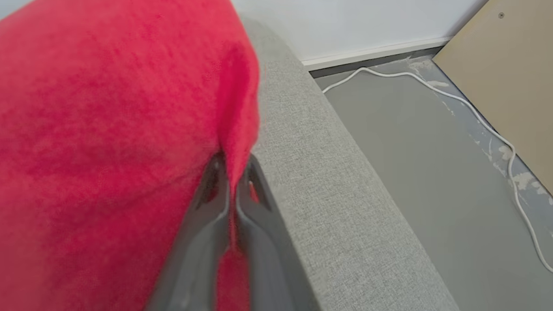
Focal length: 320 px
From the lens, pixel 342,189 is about 256 millimeters away.
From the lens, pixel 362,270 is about 227 millimeters away.
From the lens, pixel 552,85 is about 663 millimeters away.
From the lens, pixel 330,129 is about 289 millimeters away.
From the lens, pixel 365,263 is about 230 millimeters away.
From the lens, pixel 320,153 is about 268 millimeters away.
